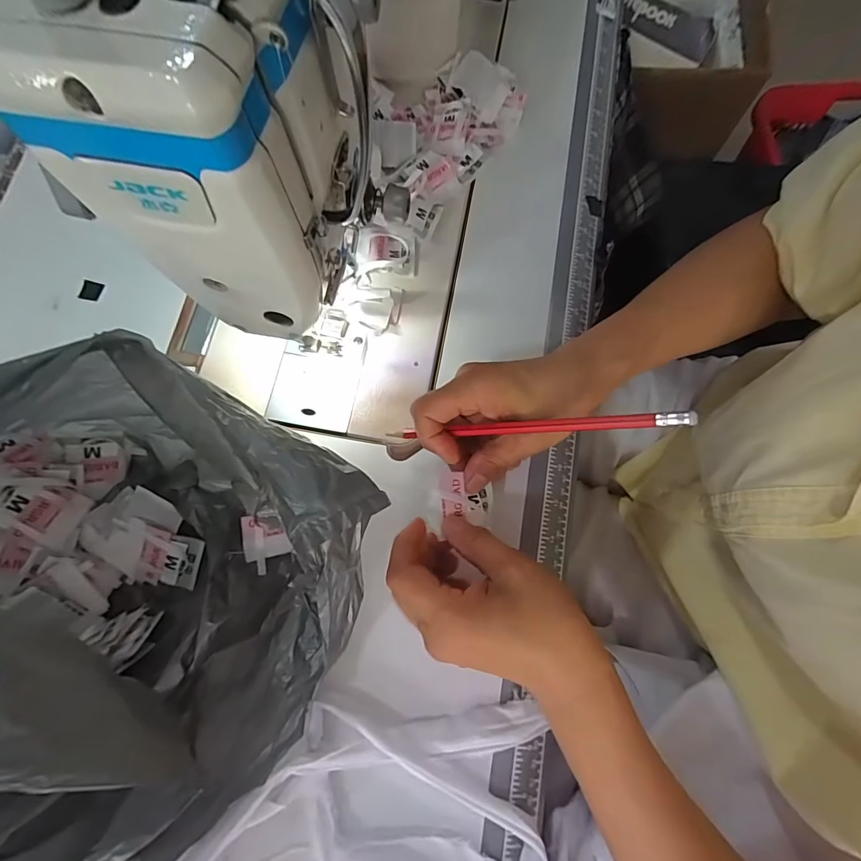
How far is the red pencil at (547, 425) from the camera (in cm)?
26.5
